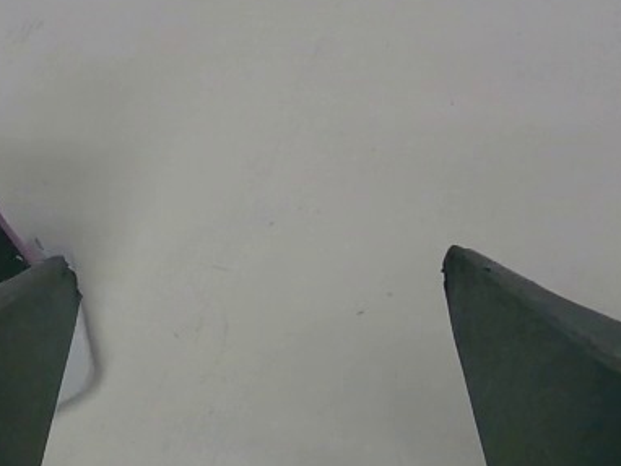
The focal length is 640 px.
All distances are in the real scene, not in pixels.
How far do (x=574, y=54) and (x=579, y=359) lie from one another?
0.316 m

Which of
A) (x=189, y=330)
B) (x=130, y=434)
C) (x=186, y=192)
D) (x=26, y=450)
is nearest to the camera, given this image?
(x=26, y=450)

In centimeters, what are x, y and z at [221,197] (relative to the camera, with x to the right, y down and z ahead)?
(-5.4, -2.2, 38.0)

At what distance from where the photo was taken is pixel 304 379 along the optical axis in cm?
30.1

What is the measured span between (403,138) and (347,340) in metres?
0.125

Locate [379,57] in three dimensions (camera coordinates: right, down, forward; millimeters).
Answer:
(44, -114, 408)

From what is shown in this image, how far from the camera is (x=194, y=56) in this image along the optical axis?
0.469m

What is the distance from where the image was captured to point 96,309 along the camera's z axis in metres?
0.360

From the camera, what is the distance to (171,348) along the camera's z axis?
33.1cm

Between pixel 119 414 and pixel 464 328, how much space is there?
0.760ft

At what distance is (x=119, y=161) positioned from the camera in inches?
16.81

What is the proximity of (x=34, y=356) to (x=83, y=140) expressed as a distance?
362 mm

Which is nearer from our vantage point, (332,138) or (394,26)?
(332,138)

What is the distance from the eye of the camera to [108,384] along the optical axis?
0.331 m

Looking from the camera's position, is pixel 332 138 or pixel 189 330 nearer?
pixel 189 330

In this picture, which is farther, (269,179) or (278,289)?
(269,179)

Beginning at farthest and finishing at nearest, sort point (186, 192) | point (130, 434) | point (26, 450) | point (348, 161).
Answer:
point (186, 192) → point (348, 161) → point (130, 434) → point (26, 450)

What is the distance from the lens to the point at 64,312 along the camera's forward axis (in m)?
0.139

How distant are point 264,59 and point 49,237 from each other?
19.1 cm

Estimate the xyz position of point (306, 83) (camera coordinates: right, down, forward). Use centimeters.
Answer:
(-0.3, -9.9, 41.4)

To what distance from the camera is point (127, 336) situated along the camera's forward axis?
0.344m

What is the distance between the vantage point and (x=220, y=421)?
301 millimetres

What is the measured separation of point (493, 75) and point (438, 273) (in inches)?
5.27
